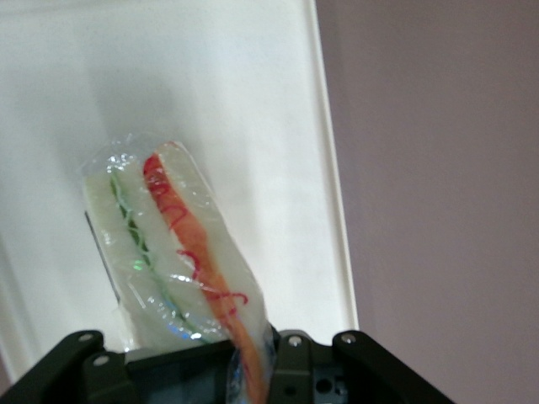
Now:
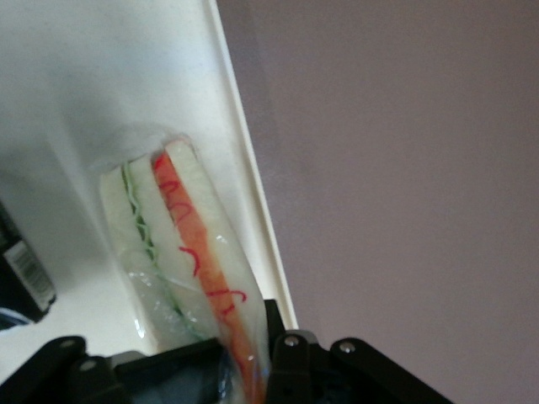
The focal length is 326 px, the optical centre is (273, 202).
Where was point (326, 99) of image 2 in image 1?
[398, 157]
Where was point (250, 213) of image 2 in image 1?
[333, 236]
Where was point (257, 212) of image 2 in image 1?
[338, 236]
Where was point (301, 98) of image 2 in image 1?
[380, 155]
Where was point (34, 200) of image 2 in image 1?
hidden
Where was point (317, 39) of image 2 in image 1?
[395, 114]
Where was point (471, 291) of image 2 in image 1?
[520, 330]
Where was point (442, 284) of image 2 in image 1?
[491, 318]
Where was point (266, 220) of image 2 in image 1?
[344, 242]
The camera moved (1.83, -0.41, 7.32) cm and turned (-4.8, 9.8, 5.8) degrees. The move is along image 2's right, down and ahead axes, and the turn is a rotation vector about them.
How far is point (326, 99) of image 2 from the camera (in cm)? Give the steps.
In image 1: (398, 157)
Lens distortion: small
Corrected for the turn = (398, 157) rotated by (4.8, -9.8, -5.8) degrees = (333, 122)
Parallax in y = 122 - 99 = 23 px
Pixels from centre = 122 - 202 = -80 px
Depth = (focal length * move down - pixels from centre * move ahead) / parallax = (326 * (-0.41) - (-80) * 7.32) / 23 = (-133.66 - (-585.6)) / 23 = 451.94 / 23 = 19.6 cm
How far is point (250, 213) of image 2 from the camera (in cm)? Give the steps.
In image 1: (333, 236)
Lens distortion: small
Corrected for the turn = (333, 236) rotated by (4.8, -9.8, -5.8) degrees = (278, 205)
Parallax in x = 278 - 250 = 28 px
Pixels from centre = 278 - 273 = 5 px
Depth = (focal length * move right - pixels from centre * move ahead) / parallax = (326 * 1.83 - 5 * 7.32) / 28 = (596.58 - 36.6) / 28 = 559.98 / 28 = 20.0 cm
